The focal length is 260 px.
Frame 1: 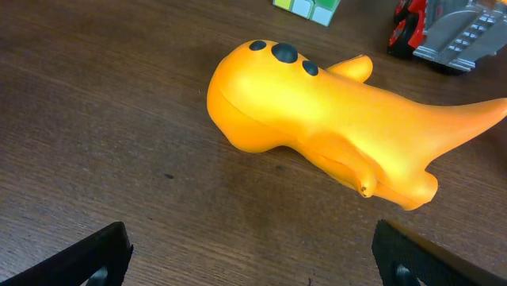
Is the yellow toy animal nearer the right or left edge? right
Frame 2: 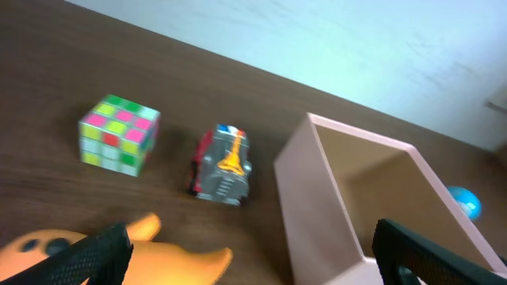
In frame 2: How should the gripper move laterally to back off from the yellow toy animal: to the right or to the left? right
